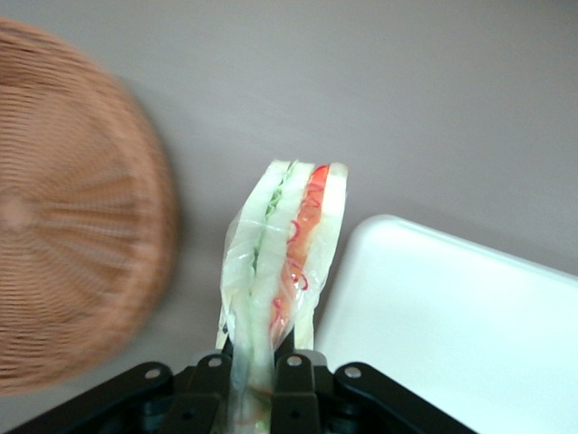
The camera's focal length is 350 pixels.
### Taking depth into account, what's the distance between the cream tray at (461, 335) and the sandwich at (281, 253) (metres)?
About 0.283m.

### Out of the sandwich at (281, 253) and the wicker basket at (73, 217), which one is the farther away?
The wicker basket.

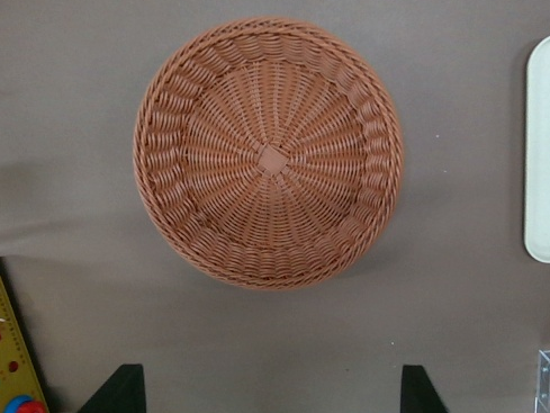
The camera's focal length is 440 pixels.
### Taking depth into account, what's the distance between the basket at (269, 152) and point (64, 86) (metres)?
About 0.251m.

### Out of point (468, 229) and point (27, 304), which one is the farther away?
Point (27, 304).

